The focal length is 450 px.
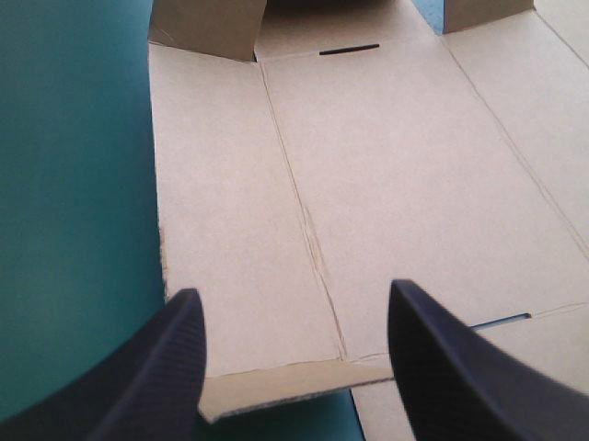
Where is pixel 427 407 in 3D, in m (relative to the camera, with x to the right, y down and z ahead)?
(0.027, 0.042, 0.092)

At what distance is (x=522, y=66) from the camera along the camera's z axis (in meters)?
0.416

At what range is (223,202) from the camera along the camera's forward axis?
321mm

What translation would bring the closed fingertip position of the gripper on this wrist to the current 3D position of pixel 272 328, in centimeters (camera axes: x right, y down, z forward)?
(-1.3, 4.6, 15.0)

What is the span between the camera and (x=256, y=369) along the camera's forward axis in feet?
0.840

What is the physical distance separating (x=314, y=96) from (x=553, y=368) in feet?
0.849

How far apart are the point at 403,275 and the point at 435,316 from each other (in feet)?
0.665

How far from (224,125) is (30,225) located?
0.154 metres

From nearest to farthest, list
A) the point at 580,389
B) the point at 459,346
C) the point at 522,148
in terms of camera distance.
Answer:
the point at 459,346
the point at 580,389
the point at 522,148

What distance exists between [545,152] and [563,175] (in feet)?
0.077

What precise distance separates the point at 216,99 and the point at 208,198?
0.335 ft

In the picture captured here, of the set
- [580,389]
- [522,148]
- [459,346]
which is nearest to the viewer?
[459,346]

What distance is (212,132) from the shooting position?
1.180ft

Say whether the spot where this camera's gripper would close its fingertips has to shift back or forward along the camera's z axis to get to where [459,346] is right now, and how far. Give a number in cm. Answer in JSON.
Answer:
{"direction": "back", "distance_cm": 3.7}

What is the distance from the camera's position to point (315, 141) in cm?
35.7

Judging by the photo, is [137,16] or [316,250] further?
[137,16]

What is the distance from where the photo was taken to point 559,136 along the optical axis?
367mm

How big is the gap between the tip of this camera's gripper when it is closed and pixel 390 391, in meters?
0.163

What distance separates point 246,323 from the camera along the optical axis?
0.889 feet

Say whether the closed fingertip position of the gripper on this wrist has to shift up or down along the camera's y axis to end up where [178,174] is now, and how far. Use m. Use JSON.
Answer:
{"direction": "up", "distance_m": 0.049}

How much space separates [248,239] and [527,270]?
183 millimetres

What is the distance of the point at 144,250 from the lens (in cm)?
29.8

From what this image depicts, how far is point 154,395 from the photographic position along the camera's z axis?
0.261 ft

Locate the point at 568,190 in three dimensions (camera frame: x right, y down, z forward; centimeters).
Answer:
(20.2, -0.5, 33.6)

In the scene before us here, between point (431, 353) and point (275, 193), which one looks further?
point (275, 193)

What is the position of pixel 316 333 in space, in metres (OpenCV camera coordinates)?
(0.015, 0.081, 0.269)

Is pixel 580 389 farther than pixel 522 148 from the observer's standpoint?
No
